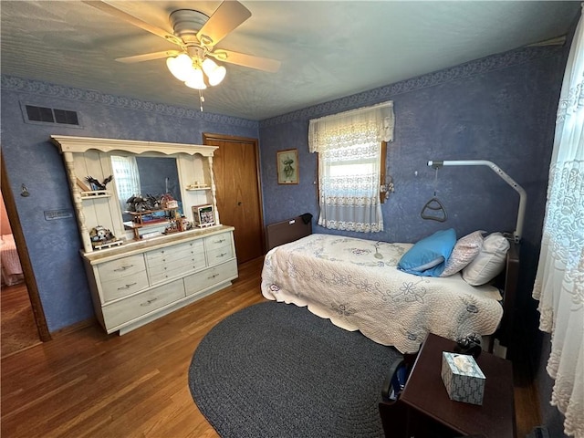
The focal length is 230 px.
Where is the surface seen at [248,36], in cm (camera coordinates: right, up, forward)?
(-28, 120, 153)

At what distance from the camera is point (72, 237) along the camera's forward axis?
7.56 feet

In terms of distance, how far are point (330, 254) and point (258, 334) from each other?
105cm

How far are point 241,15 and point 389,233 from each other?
2.49m

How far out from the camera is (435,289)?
1.69m

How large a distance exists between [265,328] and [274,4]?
7.88 ft

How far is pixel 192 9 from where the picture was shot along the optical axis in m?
1.26

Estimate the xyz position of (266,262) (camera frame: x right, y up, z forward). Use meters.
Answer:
(-0.30, -0.52, 2.80)

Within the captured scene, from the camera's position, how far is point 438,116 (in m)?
2.32

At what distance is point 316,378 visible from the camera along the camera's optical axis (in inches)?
65.5

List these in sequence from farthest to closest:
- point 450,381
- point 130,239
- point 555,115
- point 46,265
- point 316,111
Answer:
1. point 316,111
2. point 130,239
3. point 46,265
4. point 555,115
5. point 450,381

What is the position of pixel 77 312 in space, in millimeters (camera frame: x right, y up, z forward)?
(-2201, -958, 2391)

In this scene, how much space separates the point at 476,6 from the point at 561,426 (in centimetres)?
216

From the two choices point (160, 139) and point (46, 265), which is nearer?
point (46, 265)

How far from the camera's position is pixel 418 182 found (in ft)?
8.24

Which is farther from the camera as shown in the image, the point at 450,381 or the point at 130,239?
the point at 130,239

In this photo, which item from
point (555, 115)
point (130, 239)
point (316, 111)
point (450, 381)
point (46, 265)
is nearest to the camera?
point (450, 381)

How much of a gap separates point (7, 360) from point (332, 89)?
3.95 meters

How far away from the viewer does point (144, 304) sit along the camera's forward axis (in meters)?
2.36

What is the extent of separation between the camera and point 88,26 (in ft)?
4.43

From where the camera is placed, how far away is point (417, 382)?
40.1 inches

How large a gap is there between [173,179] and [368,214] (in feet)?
8.18

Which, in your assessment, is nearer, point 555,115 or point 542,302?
point 542,302
